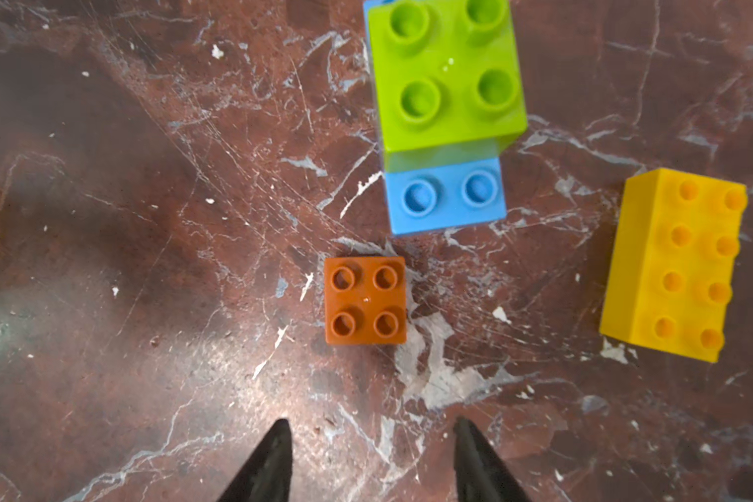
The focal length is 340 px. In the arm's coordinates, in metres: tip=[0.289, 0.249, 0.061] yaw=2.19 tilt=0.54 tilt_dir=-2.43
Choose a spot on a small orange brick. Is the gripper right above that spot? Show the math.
Small orange brick: at (365, 299)
Where the gripper would land: (379, 375)
Offset right in the picture ≈ -0.005 m
Offset up in the picture ≈ 0.033 m
Picture right, in the arm's axes = (cos(yaw), sin(yaw)) = (cos(2.19), sin(2.19)) = (-0.580, 0.814)
Picture up, in the arm's axes = (-sin(yaw), cos(yaw)) = (-0.814, -0.580)
Move = offset right * picture right + offset up * picture up = -0.005 * (-0.580, 0.814) + 0.033 * (-0.814, -0.580) = (-0.024, -0.023) m
Target = tip + move = (0.289, 0.249) + (-0.024, -0.023) = (0.265, 0.226) m
Distance to move = sqrt((-0.024)^2 + (-0.023)^2) = 0.033 m
Lined up (within 0.02 m)? 0.033 >= 0.02, so no
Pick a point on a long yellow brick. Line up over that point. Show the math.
Long yellow brick: at (675, 262)
Where the gripper would land: (379, 375)
Offset right in the picture ≈ 0.110 m
Offset up in the picture ≈ 0.048 m
Picture right, in the arm's axes = (cos(yaw), sin(yaw)) = (cos(2.19), sin(2.19)) = (-0.580, 0.814)
Picture up, in the arm's axes = (-sin(yaw), cos(yaw)) = (-0.814, -0.580)
Move = offset right * picture right + offset up * picture up = 0.110 * (-0.580, 0.814) + 0.048 * (-0.814, -0.580) = (-0.103, 0.062) m
Target = tip + move = (0.289, 0.249) + (-0.103, 0.062) = (0.186, 0.311) m
Distance to move = sqrt((-0.103)^2 + 0.062^2) = 0.120 m
Lined up before the move (within 0.02 m)? 0.120 >= 0.02, so no
